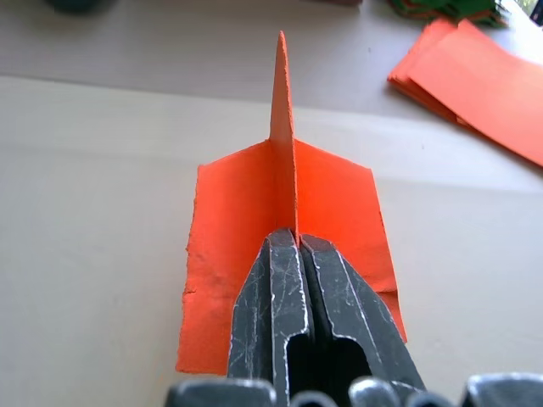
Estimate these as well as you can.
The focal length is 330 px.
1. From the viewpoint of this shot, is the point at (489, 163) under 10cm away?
no
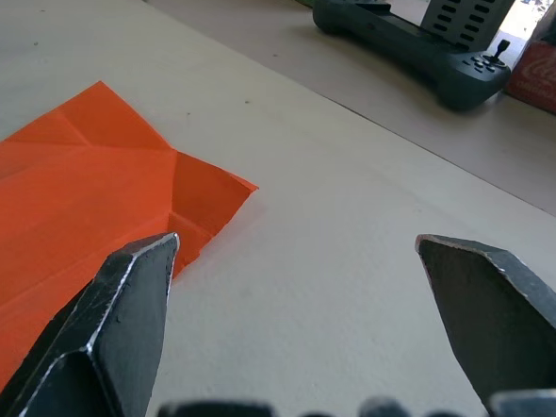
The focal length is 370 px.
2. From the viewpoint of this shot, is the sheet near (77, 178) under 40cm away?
yes
